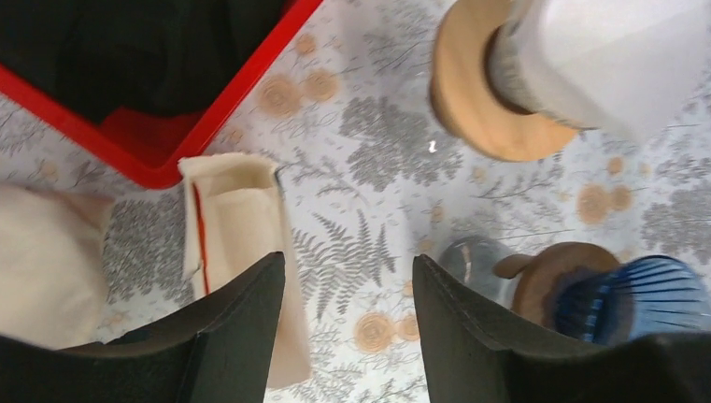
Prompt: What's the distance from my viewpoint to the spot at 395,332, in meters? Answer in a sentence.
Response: From the viewpoint of this photo, the spot at 395,332 is 0.393 meters away.

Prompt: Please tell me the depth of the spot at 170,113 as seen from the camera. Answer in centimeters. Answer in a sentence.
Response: The z-distance from the camera to the spot at 170,113 is 30.8 centimeters.

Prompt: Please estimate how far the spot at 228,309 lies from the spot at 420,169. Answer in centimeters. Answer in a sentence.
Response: A string stretched from the spot at 228,309 to the spot at 420,169 would measure 32.7 centimeters.

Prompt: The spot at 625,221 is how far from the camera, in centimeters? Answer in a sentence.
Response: The range from the camera to the spot at 625,221 is 47.0 centimeters.

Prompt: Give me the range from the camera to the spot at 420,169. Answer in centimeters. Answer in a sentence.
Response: The spot at 420,169 has a depth from the camera of 39.9 centimeters.

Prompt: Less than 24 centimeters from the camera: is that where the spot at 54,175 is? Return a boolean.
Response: False

